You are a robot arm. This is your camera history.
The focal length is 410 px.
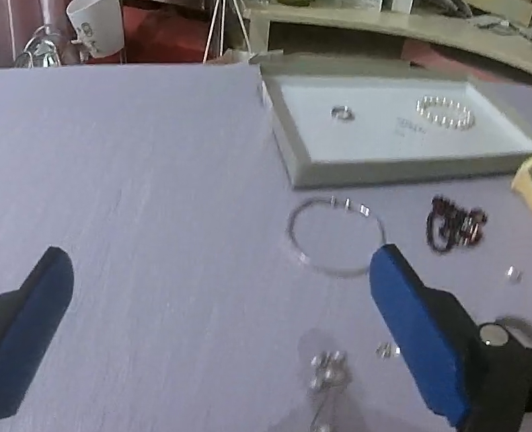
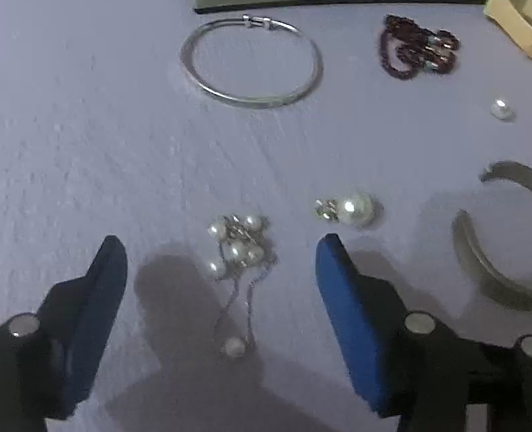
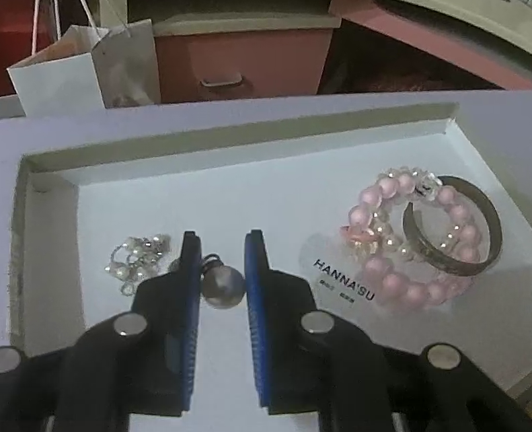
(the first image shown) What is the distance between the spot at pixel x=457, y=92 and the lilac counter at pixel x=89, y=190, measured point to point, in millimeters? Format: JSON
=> {"value_mm": 459}
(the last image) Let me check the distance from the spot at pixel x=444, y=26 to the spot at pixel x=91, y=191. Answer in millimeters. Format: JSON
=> {"value_mm": 604}
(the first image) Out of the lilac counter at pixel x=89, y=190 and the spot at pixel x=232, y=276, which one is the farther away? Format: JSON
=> {"value": "lilac counter at pixel x=89, y=190"}
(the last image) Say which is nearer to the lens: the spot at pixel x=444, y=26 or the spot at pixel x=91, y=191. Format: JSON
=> {"value": "spot at pixel x=91, y=191"}
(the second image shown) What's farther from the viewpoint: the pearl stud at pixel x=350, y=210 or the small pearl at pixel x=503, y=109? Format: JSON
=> {"value": "small pearl"}
